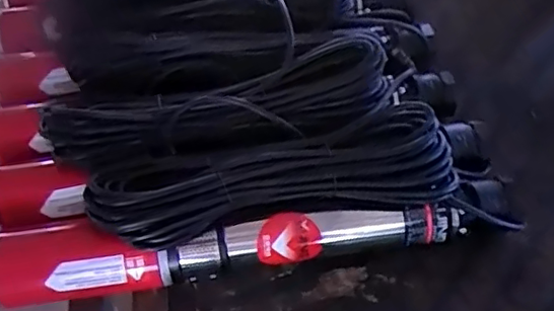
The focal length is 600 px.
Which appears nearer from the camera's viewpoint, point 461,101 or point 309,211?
point 309,211

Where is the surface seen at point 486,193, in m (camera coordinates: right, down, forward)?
(0.219, 0.040, 0.629)

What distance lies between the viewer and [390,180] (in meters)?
0.587

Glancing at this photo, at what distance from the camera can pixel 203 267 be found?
591 millimetres

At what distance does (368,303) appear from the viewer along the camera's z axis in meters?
0.623

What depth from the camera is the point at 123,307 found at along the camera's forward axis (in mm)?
1121

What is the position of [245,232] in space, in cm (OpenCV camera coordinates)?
(-3.2, 7.6, 59.7)

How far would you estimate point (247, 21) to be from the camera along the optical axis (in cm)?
68.7

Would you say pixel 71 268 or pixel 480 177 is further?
pixel 480 177

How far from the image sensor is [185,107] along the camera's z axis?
2.015 feet

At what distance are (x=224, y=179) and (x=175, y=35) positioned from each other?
0.618 ft

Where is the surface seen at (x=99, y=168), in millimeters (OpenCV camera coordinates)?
(-172, 13, 581)

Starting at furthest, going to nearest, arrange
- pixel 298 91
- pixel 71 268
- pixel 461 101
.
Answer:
pixel 461 101 > pixel 298 91 > pixel 71 268

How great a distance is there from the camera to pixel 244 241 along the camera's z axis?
0.597m

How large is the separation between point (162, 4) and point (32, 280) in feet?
1.124

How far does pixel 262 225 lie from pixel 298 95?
144 millimetres

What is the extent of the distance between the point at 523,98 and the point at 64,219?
1.946 ft

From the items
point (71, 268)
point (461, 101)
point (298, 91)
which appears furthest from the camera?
point (461, 101)

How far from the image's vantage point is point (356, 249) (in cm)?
62.6

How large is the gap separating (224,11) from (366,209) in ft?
0.934

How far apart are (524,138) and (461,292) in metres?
0.251

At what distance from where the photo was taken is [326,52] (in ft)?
2.139
